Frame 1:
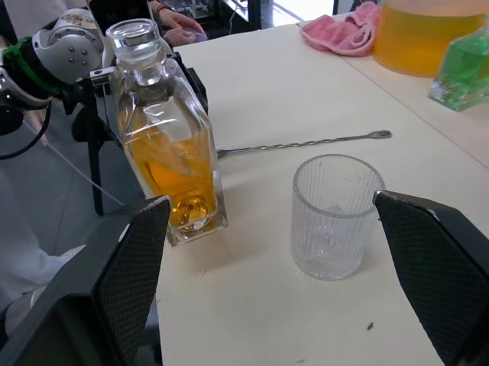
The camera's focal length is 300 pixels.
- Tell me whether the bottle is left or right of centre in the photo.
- Left.
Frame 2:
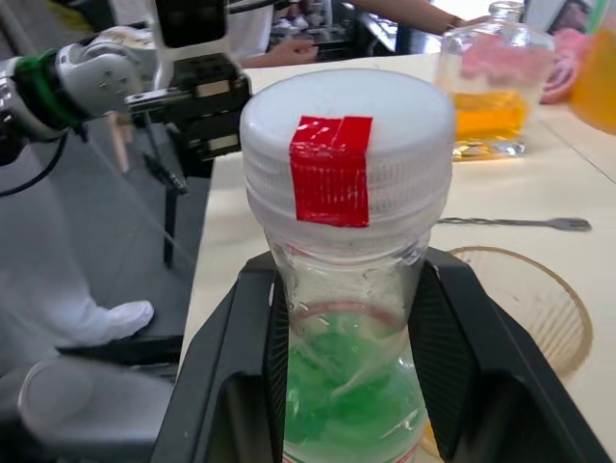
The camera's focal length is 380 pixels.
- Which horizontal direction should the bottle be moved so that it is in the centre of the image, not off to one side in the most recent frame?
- Left.
